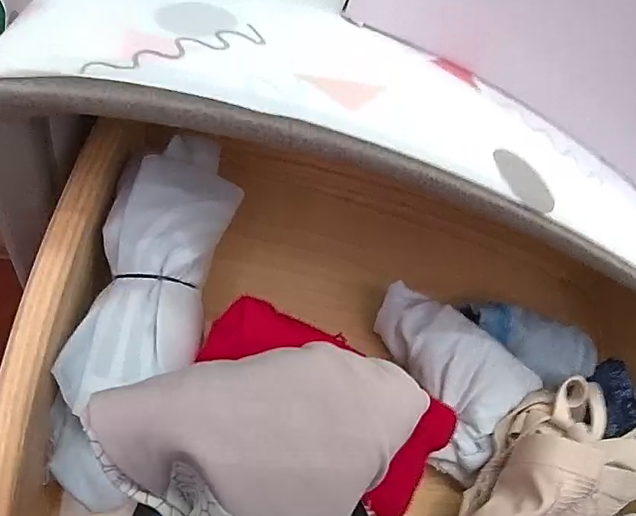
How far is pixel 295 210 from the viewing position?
1.005 ft

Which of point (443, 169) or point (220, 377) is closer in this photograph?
point (220, 377)

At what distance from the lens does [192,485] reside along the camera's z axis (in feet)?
0.283

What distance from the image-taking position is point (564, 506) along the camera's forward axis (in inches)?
6.88

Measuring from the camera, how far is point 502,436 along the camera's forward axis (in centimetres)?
22.8

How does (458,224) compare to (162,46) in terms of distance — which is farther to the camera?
(458,224)

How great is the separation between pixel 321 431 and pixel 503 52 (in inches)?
7.04

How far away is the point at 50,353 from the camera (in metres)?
0.146

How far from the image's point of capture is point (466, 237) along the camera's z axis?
0.352 metres

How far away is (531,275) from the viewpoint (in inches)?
14.39

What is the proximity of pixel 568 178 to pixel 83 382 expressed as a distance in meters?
0.222

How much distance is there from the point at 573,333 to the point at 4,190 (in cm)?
32.8

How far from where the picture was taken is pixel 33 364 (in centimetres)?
13.4

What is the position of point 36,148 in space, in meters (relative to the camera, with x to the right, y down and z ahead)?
(-0.108, -0.050, 0.161)

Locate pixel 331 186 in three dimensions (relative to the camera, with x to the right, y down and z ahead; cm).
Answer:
(1.0, -4.9, 31.8)

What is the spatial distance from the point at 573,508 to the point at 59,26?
307 mm

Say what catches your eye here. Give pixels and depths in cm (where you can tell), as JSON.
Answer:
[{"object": "pink box", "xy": [560, 30]}, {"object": "wooden drawer", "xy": [4, 433], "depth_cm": 11.7}, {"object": "patterned cloth", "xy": [256, 44], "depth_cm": 16.0}]

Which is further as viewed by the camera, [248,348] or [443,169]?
[248,348]
